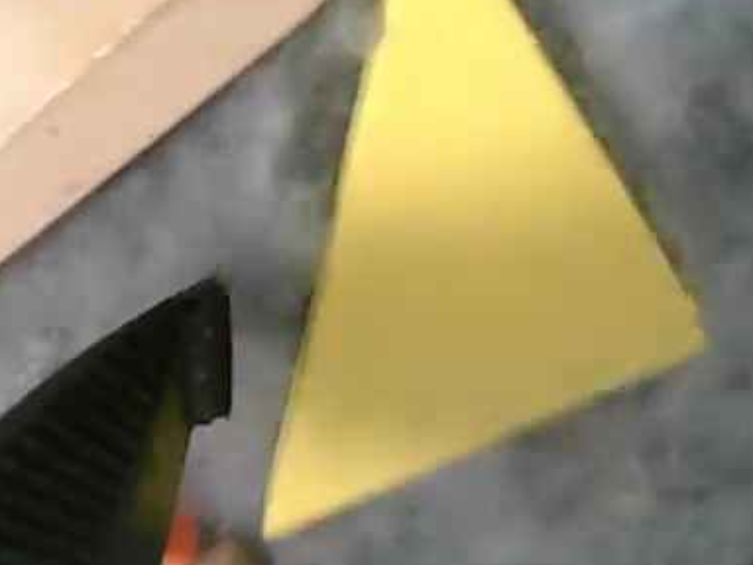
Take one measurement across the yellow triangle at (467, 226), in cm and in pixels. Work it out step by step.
Real size ≈ 4.1 cm
Edge pixels: (338, 197), (674, 273)
Size in pixels = √((674 − 338)² + (273 − 197)²) = 344 px
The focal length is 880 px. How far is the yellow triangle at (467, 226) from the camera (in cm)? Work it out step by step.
Depth = focal length × real size ÷ size in pixels = 880 × 4.1 ÷ 344 = 10.5 cm
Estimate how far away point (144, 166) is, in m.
0.110
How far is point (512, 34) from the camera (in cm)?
9.4
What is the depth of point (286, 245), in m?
0.114
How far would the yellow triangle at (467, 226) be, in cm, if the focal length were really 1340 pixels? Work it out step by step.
Depth = focal length × real size ÷ size in pixels = 1340 × 4.1 ÷ 344 = 16.0 cm
